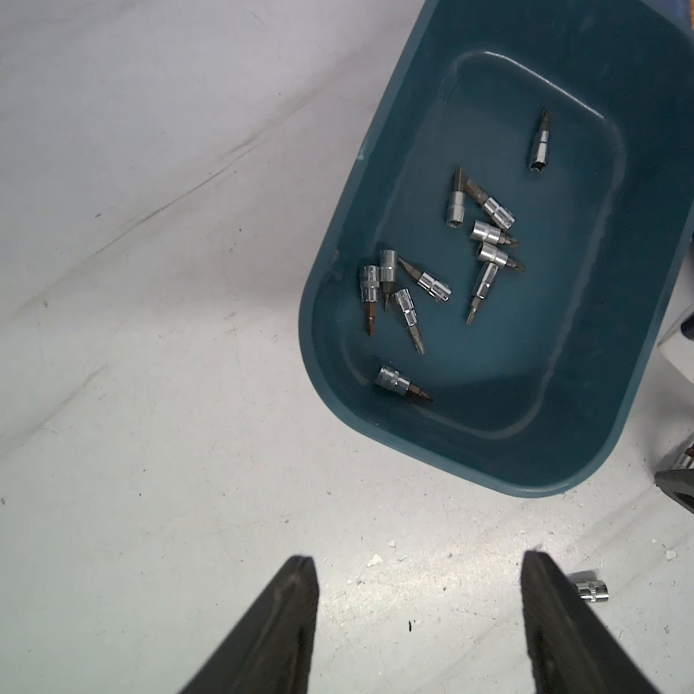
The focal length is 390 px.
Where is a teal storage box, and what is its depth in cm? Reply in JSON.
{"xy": [529, 377], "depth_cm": 24.9}
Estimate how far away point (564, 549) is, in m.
0.255
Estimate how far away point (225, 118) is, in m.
0.222
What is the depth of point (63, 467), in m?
0.208
